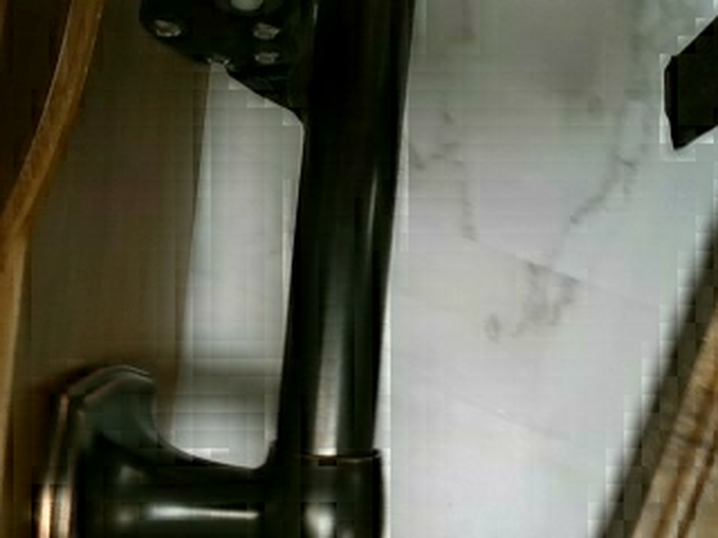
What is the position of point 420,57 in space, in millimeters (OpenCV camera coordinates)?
(20, -70, 229)

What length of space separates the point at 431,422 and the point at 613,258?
0.078m

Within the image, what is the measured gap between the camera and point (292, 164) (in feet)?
0.750

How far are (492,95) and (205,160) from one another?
97 mm

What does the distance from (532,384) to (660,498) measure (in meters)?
0.048

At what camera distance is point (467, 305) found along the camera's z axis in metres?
0.223

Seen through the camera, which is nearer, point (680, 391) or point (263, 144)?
point (680, 391)

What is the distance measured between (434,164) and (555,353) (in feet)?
0.235

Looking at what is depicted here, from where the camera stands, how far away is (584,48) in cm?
22.6

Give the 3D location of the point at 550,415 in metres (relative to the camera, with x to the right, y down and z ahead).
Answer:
(0.060, 0.046, 0.219)

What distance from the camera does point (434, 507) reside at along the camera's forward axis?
0.720 ft

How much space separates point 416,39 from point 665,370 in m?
0.132

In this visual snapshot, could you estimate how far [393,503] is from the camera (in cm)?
22.0

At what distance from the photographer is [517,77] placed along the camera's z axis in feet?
0.744

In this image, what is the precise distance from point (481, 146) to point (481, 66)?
27mm

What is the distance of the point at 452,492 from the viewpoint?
0.220m

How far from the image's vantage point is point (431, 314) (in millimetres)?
223

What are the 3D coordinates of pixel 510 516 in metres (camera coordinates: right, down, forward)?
(0.047, 0.077, 0.218)

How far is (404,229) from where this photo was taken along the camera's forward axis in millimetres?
225
